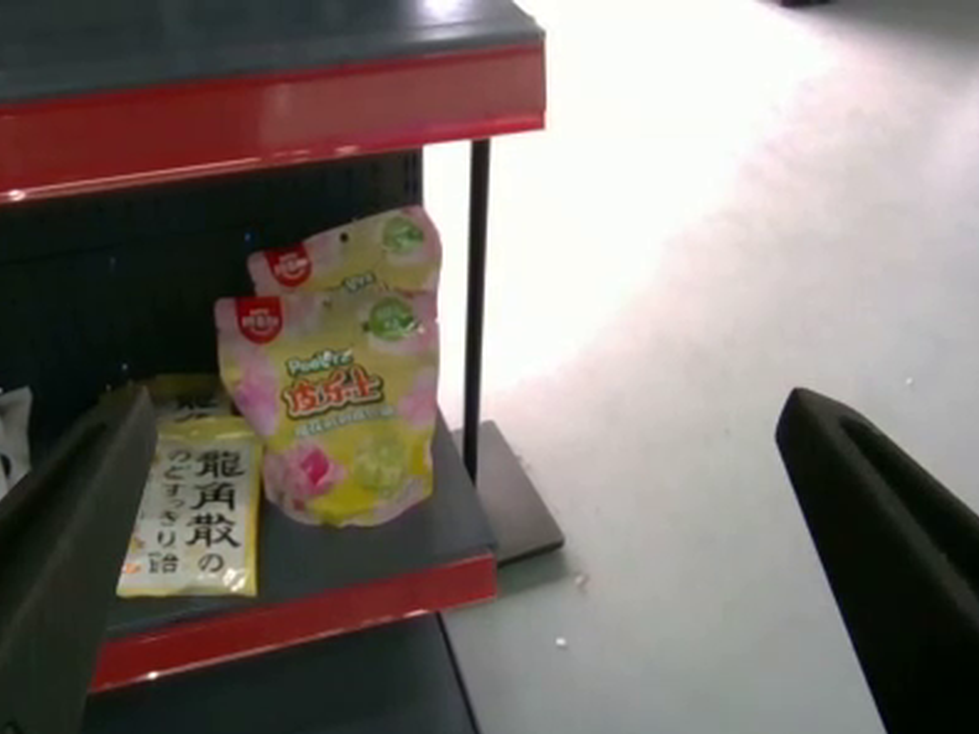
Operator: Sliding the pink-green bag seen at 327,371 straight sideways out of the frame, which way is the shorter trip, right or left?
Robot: left
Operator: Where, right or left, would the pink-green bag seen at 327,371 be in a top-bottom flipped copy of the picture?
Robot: left
